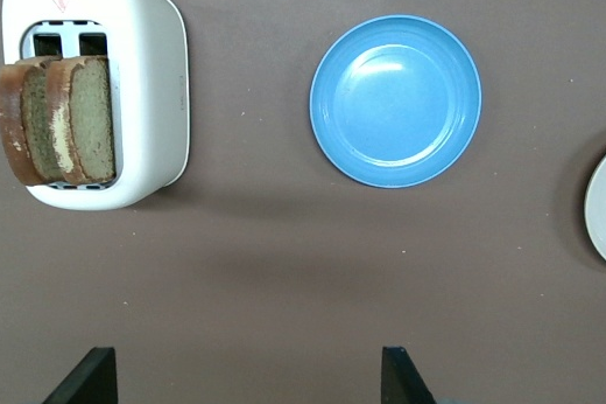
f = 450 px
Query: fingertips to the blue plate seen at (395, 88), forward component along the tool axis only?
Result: 38.7 cm
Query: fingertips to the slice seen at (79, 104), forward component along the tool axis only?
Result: 20.2 cm
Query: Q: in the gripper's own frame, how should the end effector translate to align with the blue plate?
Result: Right 14.9 cm, up 14.5 cm
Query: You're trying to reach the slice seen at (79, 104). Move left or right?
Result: Left
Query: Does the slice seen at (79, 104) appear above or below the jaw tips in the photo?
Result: Above
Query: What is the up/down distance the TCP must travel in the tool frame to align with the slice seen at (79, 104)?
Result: Up 10.9 cm
